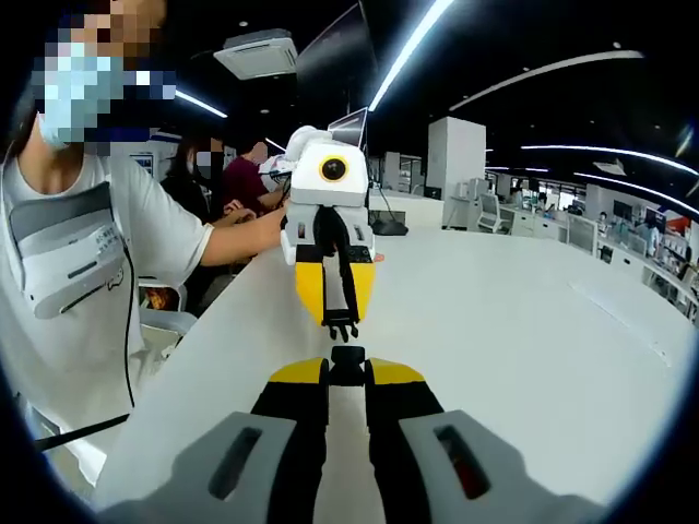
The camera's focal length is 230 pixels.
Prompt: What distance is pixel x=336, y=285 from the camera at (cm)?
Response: 29.8 centimetres

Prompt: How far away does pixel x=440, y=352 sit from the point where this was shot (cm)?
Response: 18.1 centimetres

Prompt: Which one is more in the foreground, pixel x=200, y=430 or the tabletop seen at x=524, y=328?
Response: Pixel x=200, y=430

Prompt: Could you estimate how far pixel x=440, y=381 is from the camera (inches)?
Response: 5.8 inches

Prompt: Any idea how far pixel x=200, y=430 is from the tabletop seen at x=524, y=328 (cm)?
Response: 32.1 centimetres

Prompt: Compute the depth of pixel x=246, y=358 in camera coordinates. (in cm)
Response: 15.8 centimetres

